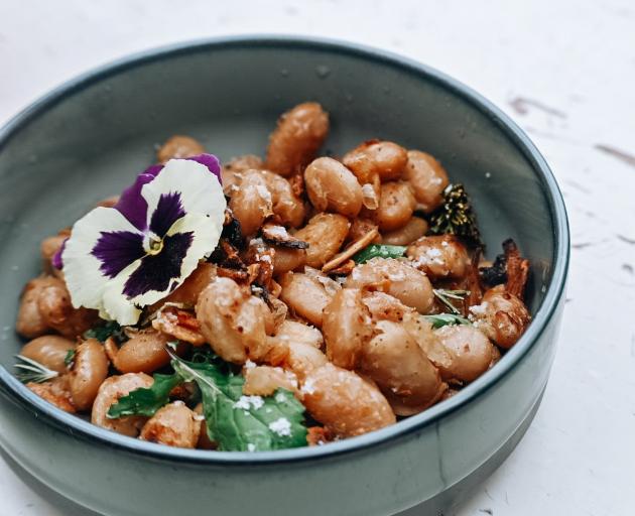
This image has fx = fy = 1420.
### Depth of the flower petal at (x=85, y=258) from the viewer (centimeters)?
39.2 centimeters

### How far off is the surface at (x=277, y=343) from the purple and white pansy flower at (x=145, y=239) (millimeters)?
61 millimeters

